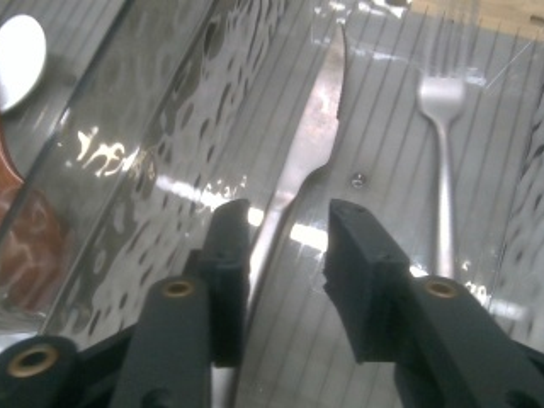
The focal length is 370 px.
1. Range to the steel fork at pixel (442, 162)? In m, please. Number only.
0.194
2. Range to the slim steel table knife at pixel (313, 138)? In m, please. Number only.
0.199
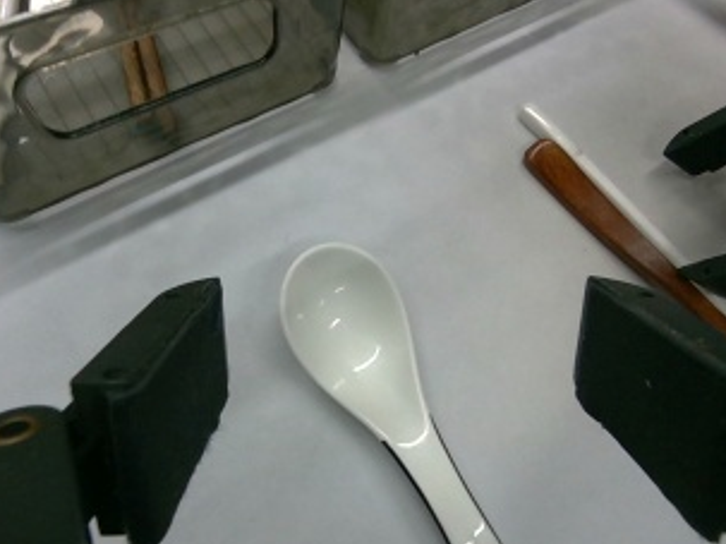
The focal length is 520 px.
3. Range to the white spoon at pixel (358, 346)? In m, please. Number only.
0.189
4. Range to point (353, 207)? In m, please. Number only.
0.210
